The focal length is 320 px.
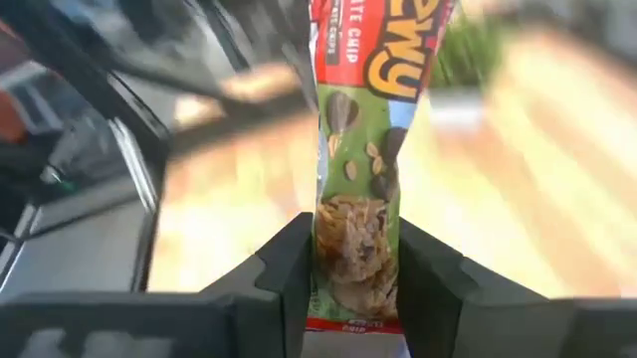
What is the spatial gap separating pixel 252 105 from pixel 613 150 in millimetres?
569

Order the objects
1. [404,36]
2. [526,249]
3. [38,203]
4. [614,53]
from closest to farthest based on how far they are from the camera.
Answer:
[404,36] < [526,249] < [614,53] < [38,203]

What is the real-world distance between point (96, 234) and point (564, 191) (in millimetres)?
698

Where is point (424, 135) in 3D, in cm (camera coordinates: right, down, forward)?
(16.2, -6.4, 49.4)

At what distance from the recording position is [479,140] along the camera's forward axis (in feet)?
1.50

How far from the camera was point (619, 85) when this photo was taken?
446mm

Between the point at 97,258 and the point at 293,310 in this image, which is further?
the point at 97,258

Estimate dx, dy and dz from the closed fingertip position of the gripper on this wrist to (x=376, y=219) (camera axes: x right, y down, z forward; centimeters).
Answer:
(0.4, -0.8, -2.9)

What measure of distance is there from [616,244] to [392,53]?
1.278 feet

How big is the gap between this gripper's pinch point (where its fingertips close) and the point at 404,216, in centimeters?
32.2

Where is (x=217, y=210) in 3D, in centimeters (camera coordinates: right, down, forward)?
(-15.9, 5.2, 51.3)

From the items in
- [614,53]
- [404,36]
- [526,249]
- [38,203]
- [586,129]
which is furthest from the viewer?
[38,203]

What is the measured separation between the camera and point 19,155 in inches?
22.35

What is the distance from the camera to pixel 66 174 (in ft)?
2.07

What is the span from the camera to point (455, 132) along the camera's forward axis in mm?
444

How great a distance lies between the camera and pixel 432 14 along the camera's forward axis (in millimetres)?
71

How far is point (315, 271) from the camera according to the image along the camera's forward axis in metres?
0.09

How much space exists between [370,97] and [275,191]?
44.0 centimetres

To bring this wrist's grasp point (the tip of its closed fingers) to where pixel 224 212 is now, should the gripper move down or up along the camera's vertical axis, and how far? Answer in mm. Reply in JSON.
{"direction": "down", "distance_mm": 35}

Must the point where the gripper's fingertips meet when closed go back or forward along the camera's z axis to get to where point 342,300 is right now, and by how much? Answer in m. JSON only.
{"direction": "back", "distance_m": 0.022}

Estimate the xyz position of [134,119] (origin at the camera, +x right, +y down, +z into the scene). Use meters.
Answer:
(-0.312, -0.098, 0.549)

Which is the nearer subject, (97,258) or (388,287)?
(388,287)

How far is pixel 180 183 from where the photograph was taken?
0.58 meters

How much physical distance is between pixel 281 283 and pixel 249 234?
1.359 ft

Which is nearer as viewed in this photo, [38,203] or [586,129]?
[586,129]

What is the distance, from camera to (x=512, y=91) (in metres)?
0.50

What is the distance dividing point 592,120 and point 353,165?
19.66 inches
